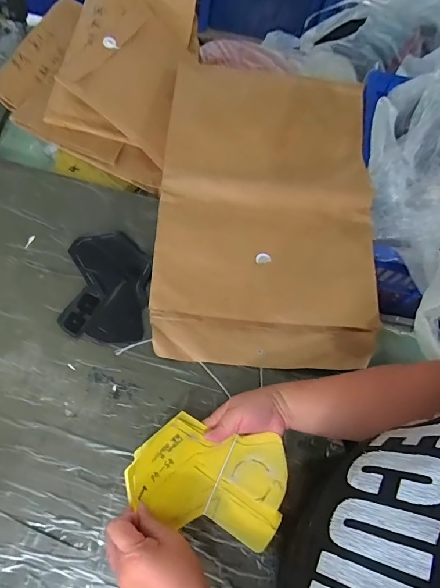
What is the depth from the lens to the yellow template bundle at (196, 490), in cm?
45.7
